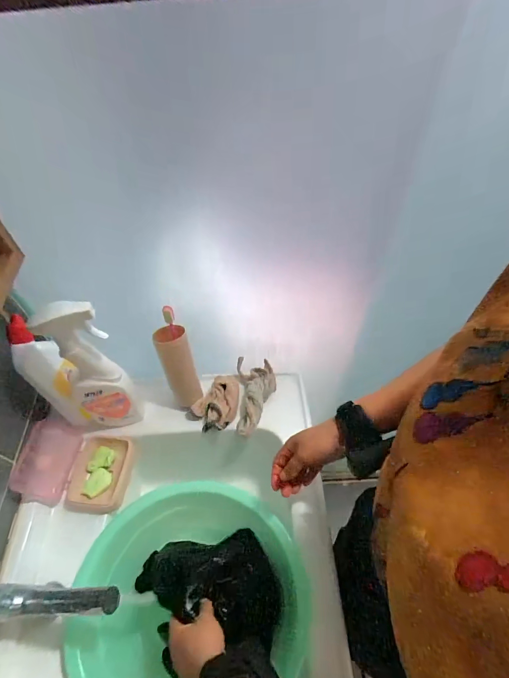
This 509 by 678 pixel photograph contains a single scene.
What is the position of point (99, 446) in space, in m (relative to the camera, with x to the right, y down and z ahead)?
(-0.278, 0.198, 0.589)

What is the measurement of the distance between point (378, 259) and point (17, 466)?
681mm

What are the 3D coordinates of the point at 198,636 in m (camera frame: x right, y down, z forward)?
(-0.070, 0.374, 0.373)

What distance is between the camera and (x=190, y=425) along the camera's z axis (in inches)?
24.86

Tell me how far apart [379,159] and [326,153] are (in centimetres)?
7.9

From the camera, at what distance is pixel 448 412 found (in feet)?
0.710

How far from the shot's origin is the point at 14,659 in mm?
441

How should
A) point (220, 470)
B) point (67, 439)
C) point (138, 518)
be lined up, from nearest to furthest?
1. point (138, 518)
2. point (67, 439)
3. point (220, 470)

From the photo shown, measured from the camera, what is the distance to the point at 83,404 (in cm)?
56.8

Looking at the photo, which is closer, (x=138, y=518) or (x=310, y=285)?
(x=138, y=518)

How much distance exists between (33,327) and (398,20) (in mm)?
551

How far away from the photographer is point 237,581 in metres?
0.446

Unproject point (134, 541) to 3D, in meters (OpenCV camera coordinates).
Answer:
(-0.206, 0.353, 0.540)

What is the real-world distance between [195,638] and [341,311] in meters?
0.576

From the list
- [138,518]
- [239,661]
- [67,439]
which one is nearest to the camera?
[239,661]

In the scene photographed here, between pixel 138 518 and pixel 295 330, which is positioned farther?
pixel 295 330

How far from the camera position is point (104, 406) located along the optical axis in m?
0.577

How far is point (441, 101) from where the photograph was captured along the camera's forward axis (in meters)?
0.455

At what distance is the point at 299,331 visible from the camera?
0.700 metres

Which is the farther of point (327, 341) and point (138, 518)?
point (327, 341)

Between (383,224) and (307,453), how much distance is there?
38.8 cm

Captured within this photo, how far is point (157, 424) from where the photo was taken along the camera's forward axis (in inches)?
25.11

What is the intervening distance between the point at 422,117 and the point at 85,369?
0.552m
